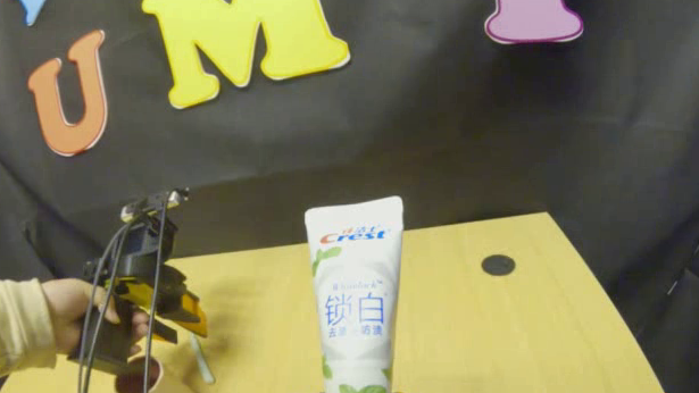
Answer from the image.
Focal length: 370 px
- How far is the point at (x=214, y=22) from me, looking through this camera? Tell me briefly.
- Somewhere near 54.7 centimeters.
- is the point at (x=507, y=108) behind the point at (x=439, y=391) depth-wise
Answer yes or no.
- Yes
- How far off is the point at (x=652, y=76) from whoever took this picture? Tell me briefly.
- 43.5 centimeters from the camera.
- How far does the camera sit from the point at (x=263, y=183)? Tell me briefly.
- Depth: 66.3 centimeters.
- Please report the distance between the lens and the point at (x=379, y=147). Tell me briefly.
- Around 59.9 centimeters.
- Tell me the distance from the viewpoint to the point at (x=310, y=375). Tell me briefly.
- Estimated at 39.3 centimeters.
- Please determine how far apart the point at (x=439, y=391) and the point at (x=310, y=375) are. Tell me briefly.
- About 15.8 centimeters, straight-line.
